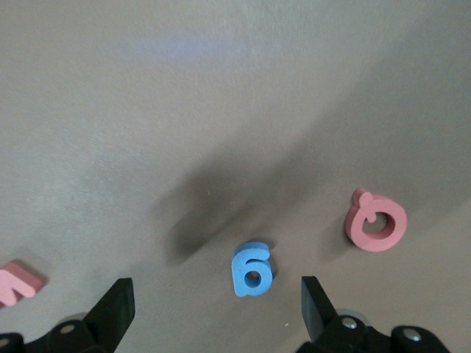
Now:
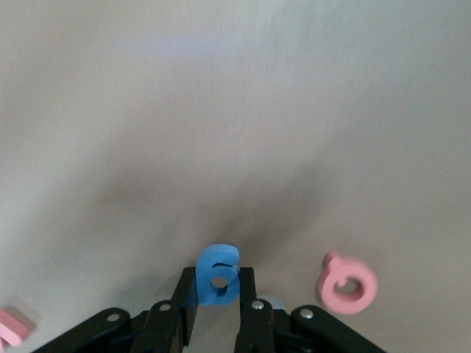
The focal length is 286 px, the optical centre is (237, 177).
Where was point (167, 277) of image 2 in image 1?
[186, 221]
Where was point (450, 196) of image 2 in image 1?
out of view
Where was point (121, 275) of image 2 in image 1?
[137, 221]
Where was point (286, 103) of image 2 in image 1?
[315, 20]
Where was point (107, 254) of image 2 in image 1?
[120, 198]
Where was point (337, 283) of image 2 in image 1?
[366, 221]
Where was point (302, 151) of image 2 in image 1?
[331, 77]
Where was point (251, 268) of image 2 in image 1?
on the gripper
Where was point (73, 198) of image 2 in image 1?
[80, 138]
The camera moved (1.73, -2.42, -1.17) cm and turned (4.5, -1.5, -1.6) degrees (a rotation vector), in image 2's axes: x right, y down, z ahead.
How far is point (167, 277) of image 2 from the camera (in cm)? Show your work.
In image 1: (186, 221)
Lens distortion: small
With the camera's turn undone = (186, 221) rotated by (-4.5, 1.5, 1.6) degrees = (191, 243)
Shift in y = 243 − 277 = -34 px
Pixels from centre = 243 − 177 = 66 px
Depth = (focal length × move down − pixels from centre × move ahead) / shift = (286 × (-2.42) − 66 × (-1.17)) / (-34) = (-692.12 − (-77.22)) / (-34) = -614.9 / (-34) = 18.1 cm
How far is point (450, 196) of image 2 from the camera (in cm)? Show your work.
In image 1: out of view, so can't triangulate
Depth ≈ 16.3 cm
